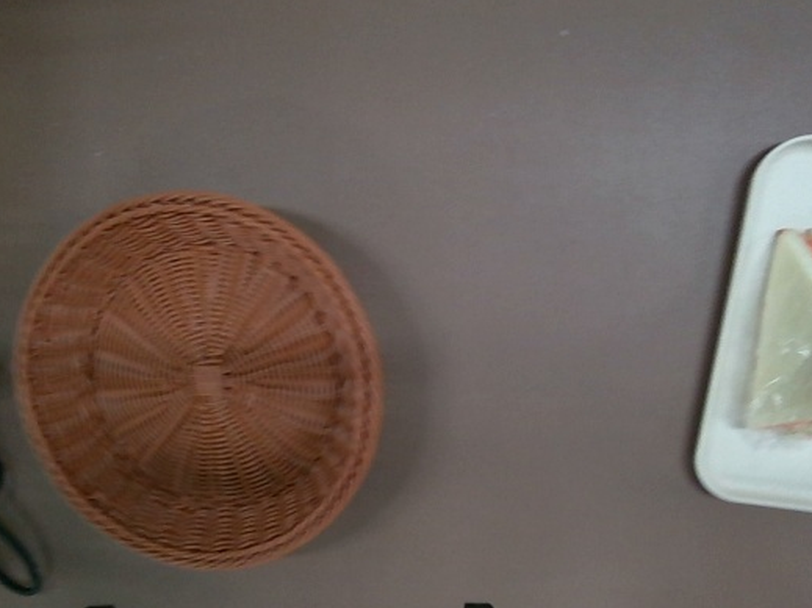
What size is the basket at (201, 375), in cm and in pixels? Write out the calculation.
True size ≈ 28.8 cm
Edges: (100, 214), (299, 545)
Size in pixels = √((299 − 100)² + (545 − 214)²) = 386 px
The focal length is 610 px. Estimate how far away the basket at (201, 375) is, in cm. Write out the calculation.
Depth = focal length × true size / size in pixels = 610 × 28.8 / 386 = 45.5 cm
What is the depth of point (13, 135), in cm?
50.0
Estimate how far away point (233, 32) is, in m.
0.462
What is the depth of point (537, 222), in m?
0.454
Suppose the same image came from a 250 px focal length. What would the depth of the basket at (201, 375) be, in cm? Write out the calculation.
Depth = focal length × true size / size in pixels = 250 × 28.8 / 386 = 18.7 cm
